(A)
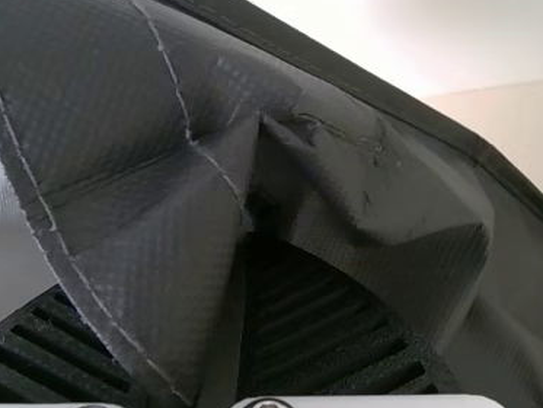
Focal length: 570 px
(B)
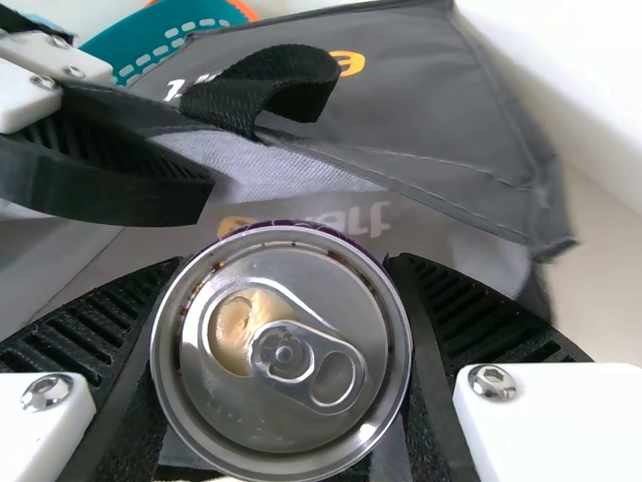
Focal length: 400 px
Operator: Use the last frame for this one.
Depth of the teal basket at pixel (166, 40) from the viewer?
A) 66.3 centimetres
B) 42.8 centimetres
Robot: A
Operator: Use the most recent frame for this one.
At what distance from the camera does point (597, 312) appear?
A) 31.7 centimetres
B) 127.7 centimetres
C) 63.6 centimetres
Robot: A
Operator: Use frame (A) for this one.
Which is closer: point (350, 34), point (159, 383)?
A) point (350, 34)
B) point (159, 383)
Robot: B
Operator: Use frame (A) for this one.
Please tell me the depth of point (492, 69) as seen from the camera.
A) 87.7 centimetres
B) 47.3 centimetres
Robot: B
